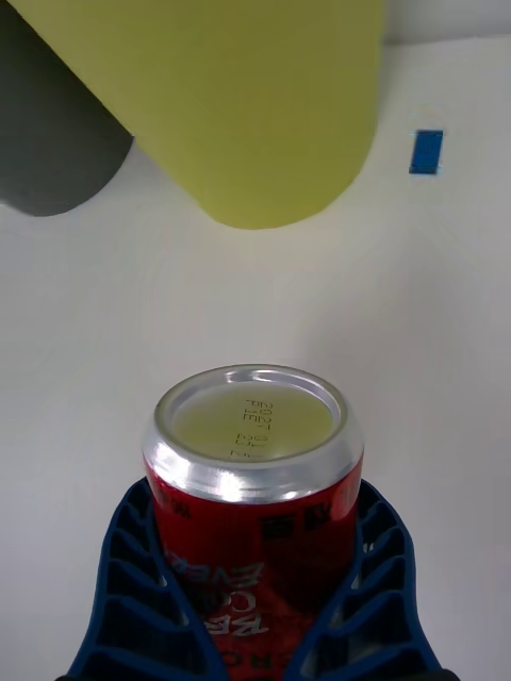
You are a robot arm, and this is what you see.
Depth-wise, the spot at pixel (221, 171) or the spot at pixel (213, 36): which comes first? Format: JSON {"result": "spot at pixel (213, 36)"}
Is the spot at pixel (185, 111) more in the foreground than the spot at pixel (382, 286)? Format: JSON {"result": true}
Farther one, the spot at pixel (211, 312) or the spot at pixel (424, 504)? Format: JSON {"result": "spot at pixel (211, 312)"}
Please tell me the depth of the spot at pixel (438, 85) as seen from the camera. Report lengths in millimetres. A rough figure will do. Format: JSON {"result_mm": 303}
